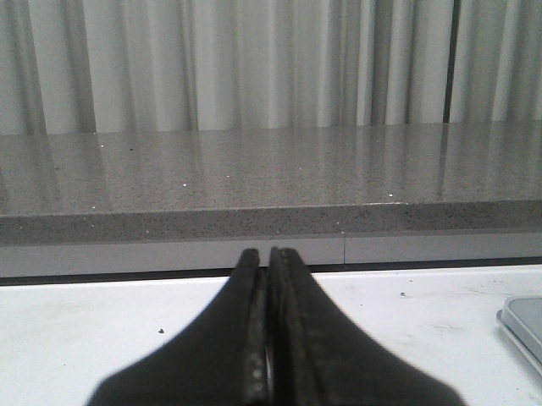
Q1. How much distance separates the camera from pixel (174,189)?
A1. 61.6 centimetres

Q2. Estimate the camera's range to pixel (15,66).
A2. 106.9 centimetres

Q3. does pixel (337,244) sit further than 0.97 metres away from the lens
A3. nope

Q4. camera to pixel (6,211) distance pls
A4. 54.0 centimetres

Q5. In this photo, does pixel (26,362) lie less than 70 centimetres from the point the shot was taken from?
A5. yep

